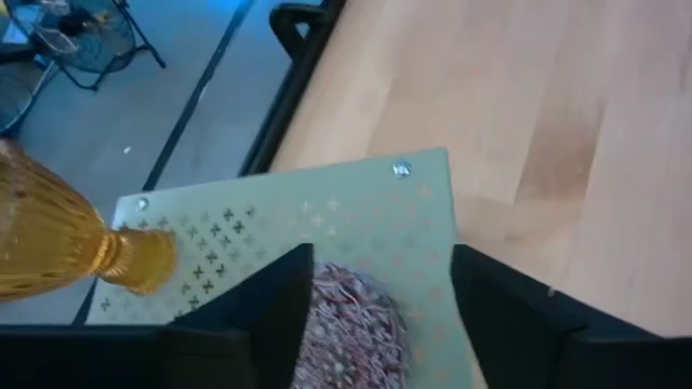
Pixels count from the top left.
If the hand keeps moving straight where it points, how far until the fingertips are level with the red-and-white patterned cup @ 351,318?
approximately 2.9 cm
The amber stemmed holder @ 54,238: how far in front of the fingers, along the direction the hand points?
approximately 3.1 cm
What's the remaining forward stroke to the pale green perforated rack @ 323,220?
approximately 6.7 cm
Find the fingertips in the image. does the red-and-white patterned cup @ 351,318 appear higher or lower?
lower
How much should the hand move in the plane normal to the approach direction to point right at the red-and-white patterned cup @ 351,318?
left by 0.9 cm; down by 4.6 cm
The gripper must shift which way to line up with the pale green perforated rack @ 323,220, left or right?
left
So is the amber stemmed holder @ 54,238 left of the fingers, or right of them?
left
